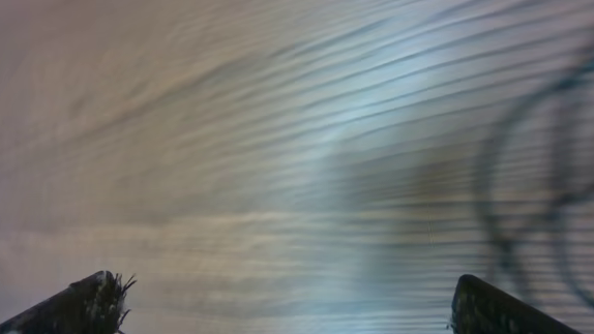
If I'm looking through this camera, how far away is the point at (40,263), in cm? Approx. 35.2 cm.
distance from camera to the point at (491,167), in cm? Approx. 20.9 cm.
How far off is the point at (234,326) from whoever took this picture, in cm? Approx. 28.6 cm.
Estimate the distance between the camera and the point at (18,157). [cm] Approx. 34.0 cm.
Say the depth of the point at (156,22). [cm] Approx. 26.7 cm.
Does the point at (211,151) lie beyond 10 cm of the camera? Yes.
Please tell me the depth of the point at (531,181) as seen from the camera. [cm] Approx. 20.3 cm.
